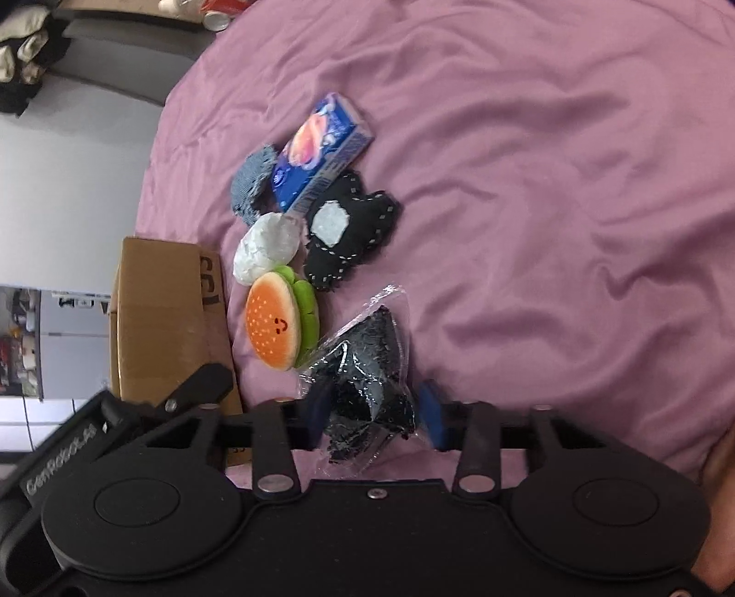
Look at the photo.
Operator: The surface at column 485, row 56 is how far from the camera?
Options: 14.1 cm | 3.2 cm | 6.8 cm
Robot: 14.1 cm
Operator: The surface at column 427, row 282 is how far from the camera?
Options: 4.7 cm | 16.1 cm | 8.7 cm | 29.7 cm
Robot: 16.1 cm
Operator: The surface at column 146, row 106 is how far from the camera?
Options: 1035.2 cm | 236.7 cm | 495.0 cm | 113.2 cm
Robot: 113.2 cm
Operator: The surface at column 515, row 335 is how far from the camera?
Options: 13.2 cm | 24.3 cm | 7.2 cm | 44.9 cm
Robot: 13.2 cm
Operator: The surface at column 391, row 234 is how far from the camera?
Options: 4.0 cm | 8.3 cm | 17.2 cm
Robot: 17.2 cm
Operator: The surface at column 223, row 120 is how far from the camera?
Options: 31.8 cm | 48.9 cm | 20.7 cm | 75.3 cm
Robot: 31.8 cm
